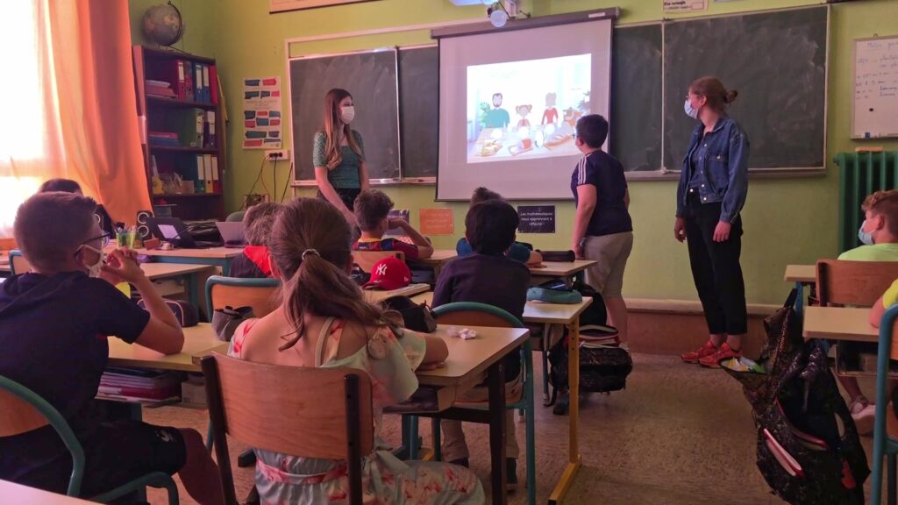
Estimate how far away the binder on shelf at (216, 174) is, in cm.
617.6
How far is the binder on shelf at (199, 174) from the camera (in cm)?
603.1
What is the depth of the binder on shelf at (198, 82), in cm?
592.2
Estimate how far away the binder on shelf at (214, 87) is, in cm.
606.2
